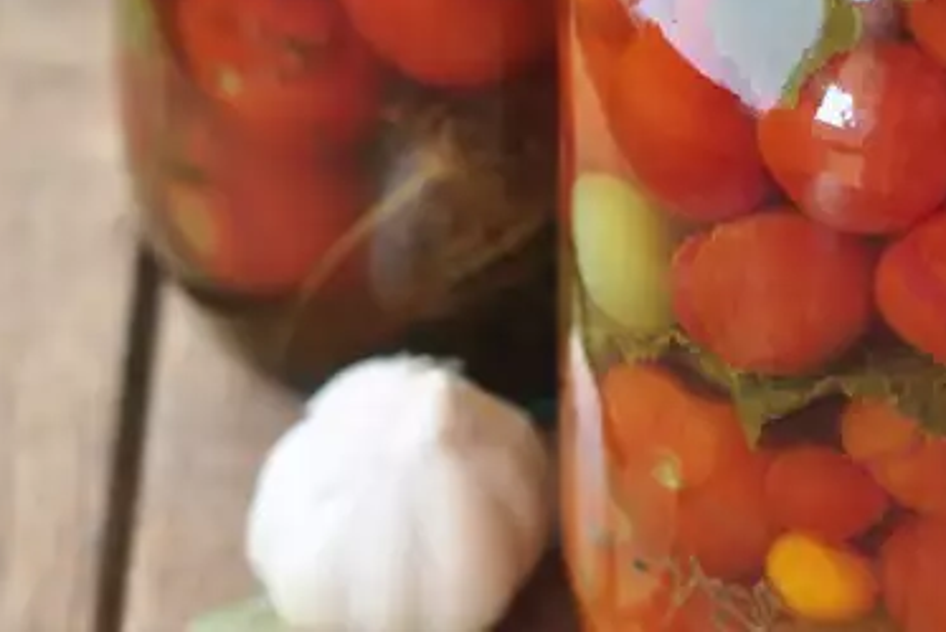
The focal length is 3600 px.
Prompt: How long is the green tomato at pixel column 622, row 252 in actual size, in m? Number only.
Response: 0.022

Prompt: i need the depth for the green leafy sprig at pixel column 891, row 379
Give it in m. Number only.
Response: 0.464

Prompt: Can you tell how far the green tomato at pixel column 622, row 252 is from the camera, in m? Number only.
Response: 0.486

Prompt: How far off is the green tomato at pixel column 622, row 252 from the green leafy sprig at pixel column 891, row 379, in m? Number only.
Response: 0.044

